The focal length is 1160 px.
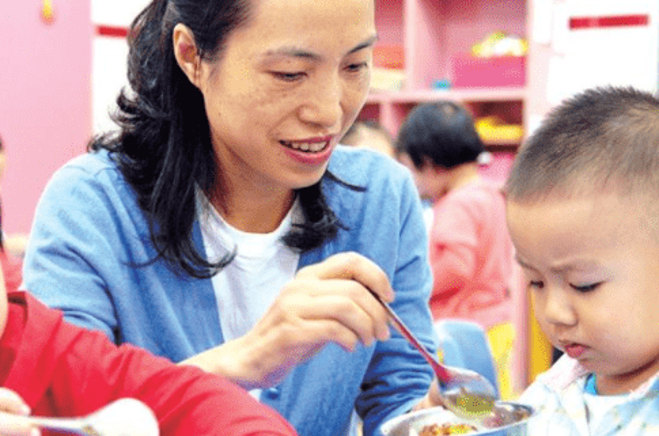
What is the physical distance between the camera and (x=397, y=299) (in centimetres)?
170

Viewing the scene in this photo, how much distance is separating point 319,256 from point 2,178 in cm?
392

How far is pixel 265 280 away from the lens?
5.41ft

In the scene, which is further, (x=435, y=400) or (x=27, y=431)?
(x=435, y=400)

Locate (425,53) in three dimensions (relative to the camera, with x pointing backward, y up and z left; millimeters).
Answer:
(-6649, 936, -547)

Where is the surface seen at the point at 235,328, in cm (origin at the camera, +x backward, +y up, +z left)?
(-164, -16, 13)

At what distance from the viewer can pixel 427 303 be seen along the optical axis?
174 centimetres

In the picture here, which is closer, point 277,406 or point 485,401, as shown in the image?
point 485,401

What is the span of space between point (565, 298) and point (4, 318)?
634 mm

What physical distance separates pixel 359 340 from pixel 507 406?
181 millimetres

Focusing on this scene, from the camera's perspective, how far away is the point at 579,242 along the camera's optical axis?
4.38 ft

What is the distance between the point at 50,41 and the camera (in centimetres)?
630

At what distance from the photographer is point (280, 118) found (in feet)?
4.79

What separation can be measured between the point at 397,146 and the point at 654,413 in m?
3.63

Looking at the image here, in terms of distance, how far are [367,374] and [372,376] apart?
1 centimetres

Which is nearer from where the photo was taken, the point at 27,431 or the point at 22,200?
the point at 27,431

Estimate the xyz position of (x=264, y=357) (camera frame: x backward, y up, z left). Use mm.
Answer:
(-1309, -158, 74)

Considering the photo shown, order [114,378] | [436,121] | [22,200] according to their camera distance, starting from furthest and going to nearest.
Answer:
[22,200]
[436,121]
[114,378]

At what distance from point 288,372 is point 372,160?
0.41 meters

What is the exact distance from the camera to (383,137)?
476cm

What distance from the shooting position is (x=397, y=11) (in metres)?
6.84

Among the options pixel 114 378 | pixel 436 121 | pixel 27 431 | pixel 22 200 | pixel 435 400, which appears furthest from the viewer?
pixel 22 200

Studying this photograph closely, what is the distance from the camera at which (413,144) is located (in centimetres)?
478
